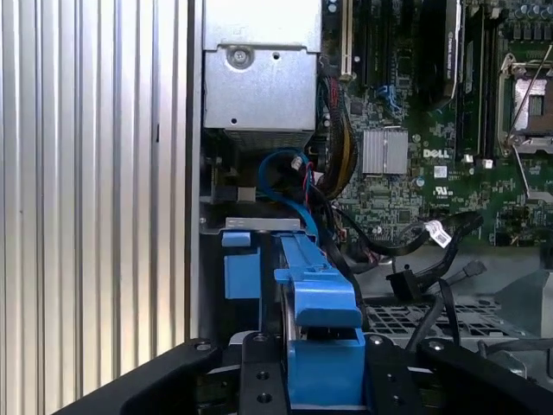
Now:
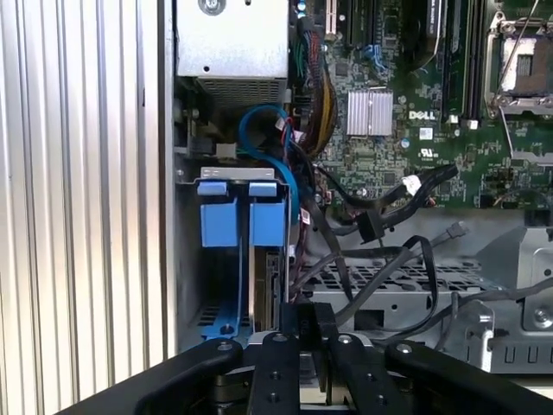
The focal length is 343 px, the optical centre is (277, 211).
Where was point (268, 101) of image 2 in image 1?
[289, 146]
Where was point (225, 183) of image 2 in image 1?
[249, 233]
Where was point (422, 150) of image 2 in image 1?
[437, 188]
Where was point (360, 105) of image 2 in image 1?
[375, 144]
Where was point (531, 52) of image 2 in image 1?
[542, 93]
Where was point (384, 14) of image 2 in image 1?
[397, 55]
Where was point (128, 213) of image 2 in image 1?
[139, 249]
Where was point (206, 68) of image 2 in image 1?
[234, 120]
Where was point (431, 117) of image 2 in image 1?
[445, 155]
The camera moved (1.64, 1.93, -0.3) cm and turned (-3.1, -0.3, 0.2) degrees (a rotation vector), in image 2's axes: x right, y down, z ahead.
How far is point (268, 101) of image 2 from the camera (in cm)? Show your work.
Same point in image 1: (289, 146)
Lens distortion: small
With the camera's turn undone = (289, 146) rotated by (3.1, 0.3, -0.2) degrees = (291, 126)
Shift in y = 126 - 101 = 25 px
Pixels from centre = 126 - 211 = -85 px
Depth = (focal length · move down - pixels from centre · move ahead) / shift = (343 · 1.93 - (-85) · (-0.3)) / 25 = (661.99 - 25.5) / 25 = 636.49 / 25 = 25.5 cm
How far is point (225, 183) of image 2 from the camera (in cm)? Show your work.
Same point in image 1: (249, 233)
Lens distortion: small
With the camera's turn undone = (249, 233) rotated by (3.1, 0.3, -0.2) degrees = (251, 215)
Shift in y = 215 - 183 = 32 px
Pixels from centre = 215 - 211 = 4 px
Depth = (focal length · move down - pixels from centre · move ahead) / shift = (343 · 1.93 - 4 · (-0.3)) / 32 = (661.99 - (-1.2)) / 32 = 663.19 / 32 = 20.7 cm
